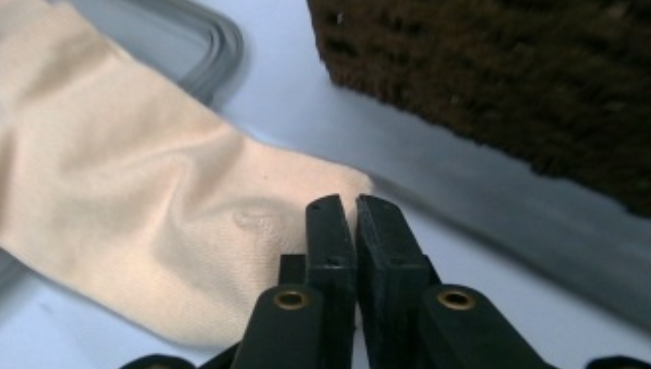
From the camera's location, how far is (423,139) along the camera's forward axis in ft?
0.479

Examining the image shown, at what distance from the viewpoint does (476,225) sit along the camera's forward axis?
12.8cm

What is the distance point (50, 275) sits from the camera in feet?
0.392

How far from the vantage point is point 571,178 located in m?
0.127

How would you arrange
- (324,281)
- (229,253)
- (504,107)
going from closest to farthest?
(324,281), (229,253), (504,107)

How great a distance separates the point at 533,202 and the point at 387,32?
2.63 inches

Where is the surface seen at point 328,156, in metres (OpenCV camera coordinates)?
(0.001, -0.009, 0.147)

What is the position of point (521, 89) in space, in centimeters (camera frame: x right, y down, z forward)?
(5.2, -2.5, 11.6)

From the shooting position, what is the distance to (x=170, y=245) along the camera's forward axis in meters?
0.105

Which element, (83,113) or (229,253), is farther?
(83,113)

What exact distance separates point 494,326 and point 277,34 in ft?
0.509

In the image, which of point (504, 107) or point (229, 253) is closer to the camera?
point (229, 253)

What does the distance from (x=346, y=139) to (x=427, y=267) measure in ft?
0.278

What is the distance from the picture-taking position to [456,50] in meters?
0.119

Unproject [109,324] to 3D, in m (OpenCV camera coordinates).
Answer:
(-0.062, 0.040, 0.118)

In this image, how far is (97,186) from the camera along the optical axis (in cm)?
11.8

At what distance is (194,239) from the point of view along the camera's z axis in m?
0.099

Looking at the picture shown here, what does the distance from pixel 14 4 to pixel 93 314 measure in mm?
171

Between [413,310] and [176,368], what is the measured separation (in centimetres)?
3.8

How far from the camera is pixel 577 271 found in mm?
117

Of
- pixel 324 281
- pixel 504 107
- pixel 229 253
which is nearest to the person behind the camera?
pixel 324 281

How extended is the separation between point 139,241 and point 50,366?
0.048 meters
